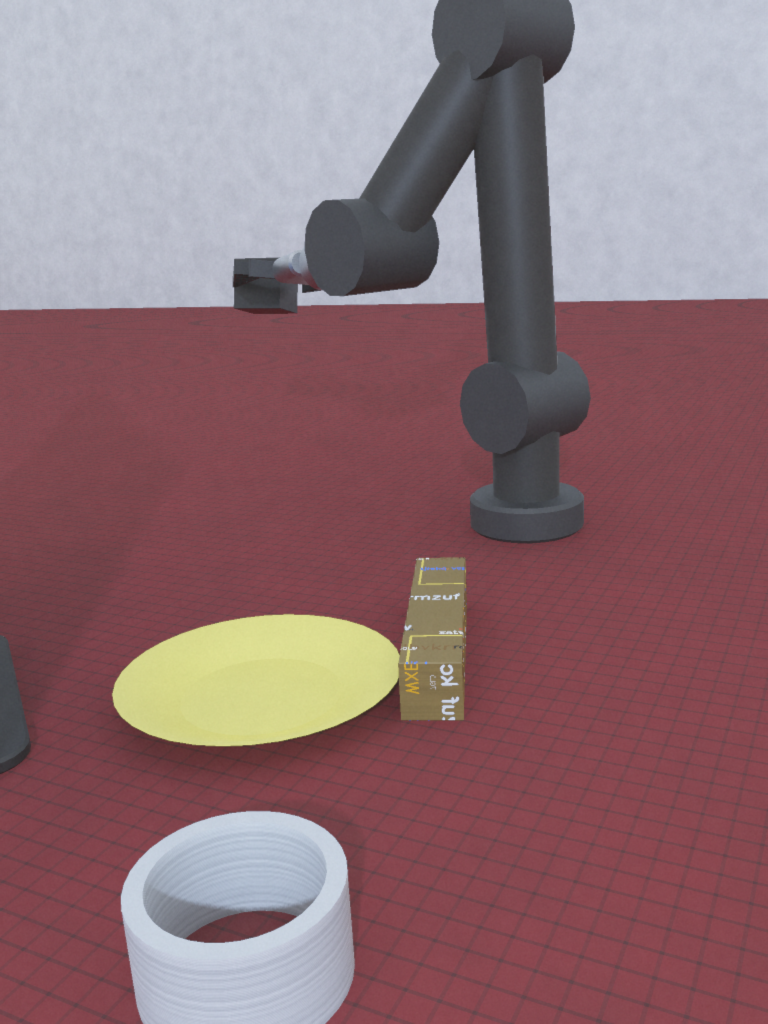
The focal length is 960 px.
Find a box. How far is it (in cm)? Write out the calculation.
Position in the image: (434, 642)
Edge pixels: (403, 638), (465, 639)
Size in pixels = sqrt((465 - 403)^2 + (639 - 638)^2) = 62 px
Physical size ≈ 4.1 cm
Depth = focal length * physical size / size in pixels = 960 * 4.1 / 62 = 63.5 cm
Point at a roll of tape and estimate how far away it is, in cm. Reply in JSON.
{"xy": [232, 883], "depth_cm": 44.3}
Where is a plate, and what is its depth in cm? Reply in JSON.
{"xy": [256, 680], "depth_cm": 66.9}
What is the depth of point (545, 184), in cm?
87.2
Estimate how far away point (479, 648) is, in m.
0.708
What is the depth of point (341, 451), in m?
1.342
